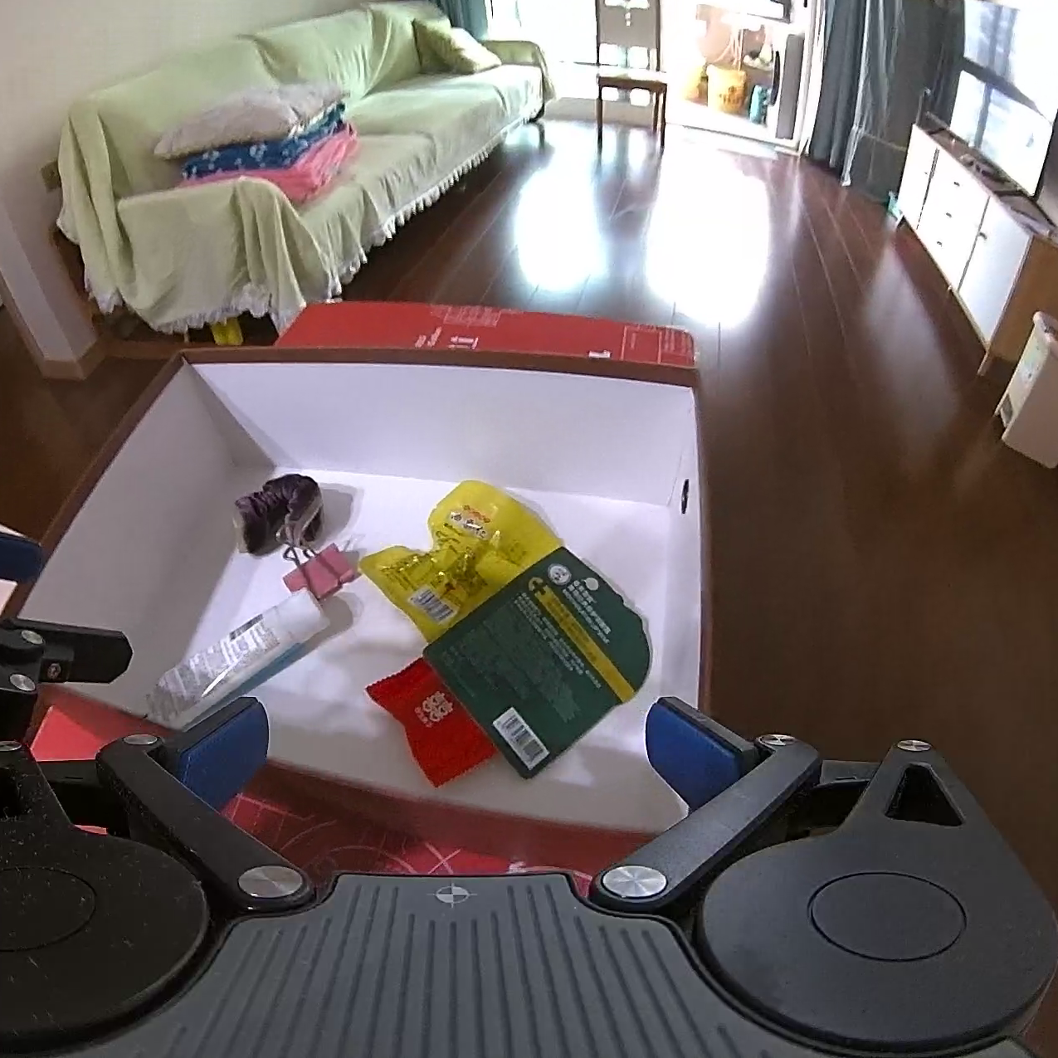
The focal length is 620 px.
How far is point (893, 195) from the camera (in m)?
2.225
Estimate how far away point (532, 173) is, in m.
2.492
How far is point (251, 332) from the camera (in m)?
1.720
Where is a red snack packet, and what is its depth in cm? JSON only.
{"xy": [446, 742], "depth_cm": 31.3}
